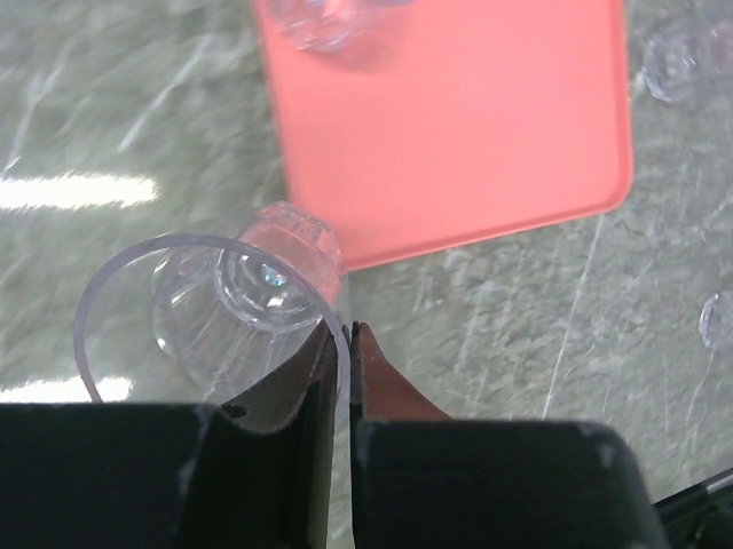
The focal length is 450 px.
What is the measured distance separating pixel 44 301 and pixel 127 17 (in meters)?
0.16

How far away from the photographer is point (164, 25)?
24.7cm

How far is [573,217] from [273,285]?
264 millimetres

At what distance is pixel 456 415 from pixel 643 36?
1.227 feet

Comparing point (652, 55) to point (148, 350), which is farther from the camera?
point (652, 55)

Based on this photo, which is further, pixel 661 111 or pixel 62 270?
pixel 661 111

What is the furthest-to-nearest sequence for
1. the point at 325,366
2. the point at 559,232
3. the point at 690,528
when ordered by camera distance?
the point at 690,528, the point at 559,232, the point at 325,366

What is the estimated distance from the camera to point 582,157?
1.238 ft

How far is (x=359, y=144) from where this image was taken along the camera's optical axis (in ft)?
0.97

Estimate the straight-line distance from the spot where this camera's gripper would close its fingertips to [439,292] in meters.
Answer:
0.20

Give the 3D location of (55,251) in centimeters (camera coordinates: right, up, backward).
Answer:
(-16.5, 1.4, -23.7)

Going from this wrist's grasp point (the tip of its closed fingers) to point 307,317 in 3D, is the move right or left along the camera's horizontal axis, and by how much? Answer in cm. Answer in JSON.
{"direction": "left", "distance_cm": 2.3}

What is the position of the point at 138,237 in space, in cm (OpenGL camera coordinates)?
(-12.9, 2.3, -25.3)

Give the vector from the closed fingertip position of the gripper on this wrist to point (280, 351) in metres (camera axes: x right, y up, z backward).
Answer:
(-0.037, -0.020, -0.078)

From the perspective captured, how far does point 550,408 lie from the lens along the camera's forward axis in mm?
399

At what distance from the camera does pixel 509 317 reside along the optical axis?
368mm

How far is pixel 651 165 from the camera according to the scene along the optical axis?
0.42 metres

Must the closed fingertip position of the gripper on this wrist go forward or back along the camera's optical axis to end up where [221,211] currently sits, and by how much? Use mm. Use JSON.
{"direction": "forward", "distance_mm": 120}

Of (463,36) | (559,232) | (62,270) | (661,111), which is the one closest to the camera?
(62,270)

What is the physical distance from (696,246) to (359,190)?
385 millimetres

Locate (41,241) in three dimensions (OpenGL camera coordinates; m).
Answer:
(-0.171, 0.019, -0.234)

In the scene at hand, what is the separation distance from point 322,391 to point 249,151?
0.22m

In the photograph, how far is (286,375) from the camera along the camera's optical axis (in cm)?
9.5

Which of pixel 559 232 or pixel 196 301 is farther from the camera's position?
pixel 559 232

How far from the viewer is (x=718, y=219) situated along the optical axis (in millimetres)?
472

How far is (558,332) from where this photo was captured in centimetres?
39.3

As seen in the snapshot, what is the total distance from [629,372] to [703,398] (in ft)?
0.45
